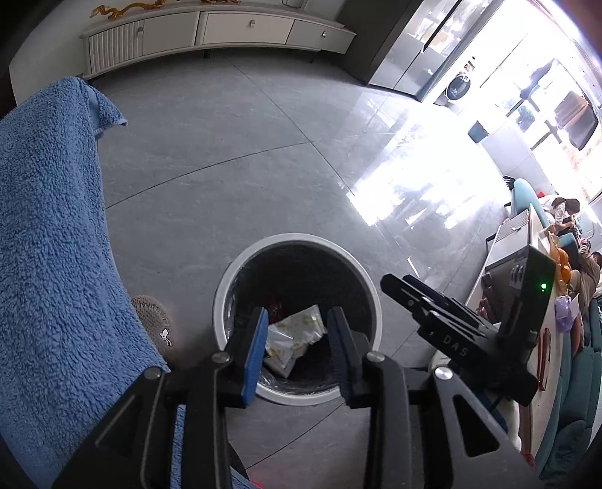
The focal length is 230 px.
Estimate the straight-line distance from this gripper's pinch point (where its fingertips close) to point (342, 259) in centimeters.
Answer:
24.0

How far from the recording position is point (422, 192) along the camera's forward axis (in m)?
1.015

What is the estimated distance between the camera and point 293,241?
34.4 centimetres

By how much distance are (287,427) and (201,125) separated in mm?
1005

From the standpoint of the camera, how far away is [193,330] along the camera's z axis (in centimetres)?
46.8

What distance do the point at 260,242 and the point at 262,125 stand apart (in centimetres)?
71.1

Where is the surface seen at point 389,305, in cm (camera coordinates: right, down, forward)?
(28.7, 16.2, 67.3)

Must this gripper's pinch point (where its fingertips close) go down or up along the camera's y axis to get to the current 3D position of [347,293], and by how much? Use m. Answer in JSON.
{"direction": "down", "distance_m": 0.033}

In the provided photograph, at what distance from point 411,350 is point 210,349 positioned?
0.600 m

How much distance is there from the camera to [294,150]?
80.6 cm

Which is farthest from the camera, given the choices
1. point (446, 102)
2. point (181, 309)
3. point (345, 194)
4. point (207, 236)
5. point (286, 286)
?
point (446, 102)

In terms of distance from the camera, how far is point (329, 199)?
75.8 cm

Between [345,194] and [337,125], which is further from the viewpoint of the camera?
[337,125]

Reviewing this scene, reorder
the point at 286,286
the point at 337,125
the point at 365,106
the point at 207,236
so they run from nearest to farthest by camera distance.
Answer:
the point at 286,286 → the point at 207,236 → the point at 337,125 → the point at 365,106

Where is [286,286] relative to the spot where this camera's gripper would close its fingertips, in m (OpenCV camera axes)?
(-0.020, 0.027, 0.301)

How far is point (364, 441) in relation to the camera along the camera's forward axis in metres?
0.471

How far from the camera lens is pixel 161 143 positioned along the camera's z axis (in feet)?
2.074

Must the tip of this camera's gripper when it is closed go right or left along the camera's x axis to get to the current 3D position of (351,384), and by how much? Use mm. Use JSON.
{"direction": "right", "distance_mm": 19}

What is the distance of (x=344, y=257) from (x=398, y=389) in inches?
11.79

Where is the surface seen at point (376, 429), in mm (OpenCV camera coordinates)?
(22, 49, 48)

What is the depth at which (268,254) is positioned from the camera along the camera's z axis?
0.339 metres

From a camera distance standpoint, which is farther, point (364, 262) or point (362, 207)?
point (362, 207)

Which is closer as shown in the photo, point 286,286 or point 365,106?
point 286,286

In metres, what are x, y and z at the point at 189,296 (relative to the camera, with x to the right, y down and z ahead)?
(-0.254, 0.101, 0.496)

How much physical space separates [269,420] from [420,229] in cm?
88.4

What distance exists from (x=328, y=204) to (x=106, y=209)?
2.304ft

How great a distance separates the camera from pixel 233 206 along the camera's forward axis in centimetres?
62.8
